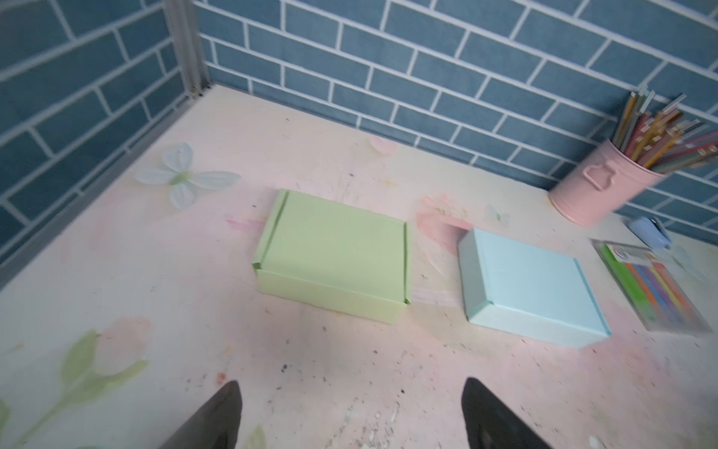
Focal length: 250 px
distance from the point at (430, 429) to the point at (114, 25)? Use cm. 58.1 cm
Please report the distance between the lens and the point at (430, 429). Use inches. 9.2 in
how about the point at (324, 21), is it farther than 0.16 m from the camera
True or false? True
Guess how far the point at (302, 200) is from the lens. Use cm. 29.4 cm
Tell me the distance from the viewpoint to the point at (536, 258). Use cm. 32.7 cm
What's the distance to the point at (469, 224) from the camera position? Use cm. 40.1 cm
